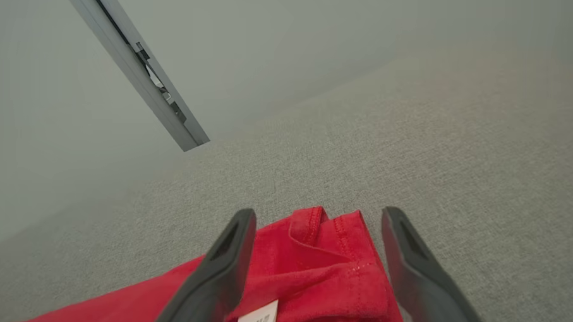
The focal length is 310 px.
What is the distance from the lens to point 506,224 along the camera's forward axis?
6.61 inches

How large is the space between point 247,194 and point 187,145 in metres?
0.553

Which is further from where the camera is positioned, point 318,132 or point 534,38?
point 534,38

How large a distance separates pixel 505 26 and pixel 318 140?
0.635 meters

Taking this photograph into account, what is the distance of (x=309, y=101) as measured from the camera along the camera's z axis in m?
0.434

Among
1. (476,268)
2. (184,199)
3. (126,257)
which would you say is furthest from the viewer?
(184,199)

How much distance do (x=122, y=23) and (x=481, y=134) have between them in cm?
68.0

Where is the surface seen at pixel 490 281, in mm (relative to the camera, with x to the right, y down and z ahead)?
(105, 62, 147)

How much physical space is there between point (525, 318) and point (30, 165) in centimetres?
97.2

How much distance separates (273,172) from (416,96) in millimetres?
167

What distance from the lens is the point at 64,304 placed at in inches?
10.53

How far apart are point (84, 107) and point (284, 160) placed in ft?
1.999

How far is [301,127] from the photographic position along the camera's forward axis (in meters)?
0.361

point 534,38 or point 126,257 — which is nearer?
point 126,257

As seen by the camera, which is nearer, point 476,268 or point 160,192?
point 476,268

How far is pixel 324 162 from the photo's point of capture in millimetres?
278

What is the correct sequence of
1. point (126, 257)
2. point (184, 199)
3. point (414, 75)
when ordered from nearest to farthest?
point (126, 257) → point (184, 199) → point (414, 75)

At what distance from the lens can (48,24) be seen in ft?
2.097

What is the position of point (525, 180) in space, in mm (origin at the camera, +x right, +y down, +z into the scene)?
(153, 12, 186)

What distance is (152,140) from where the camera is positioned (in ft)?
2.529

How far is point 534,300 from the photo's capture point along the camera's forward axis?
13.3cm

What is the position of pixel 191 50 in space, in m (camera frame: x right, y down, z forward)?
(-0.196, -0.227, 0.688)

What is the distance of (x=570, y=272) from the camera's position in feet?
0.446
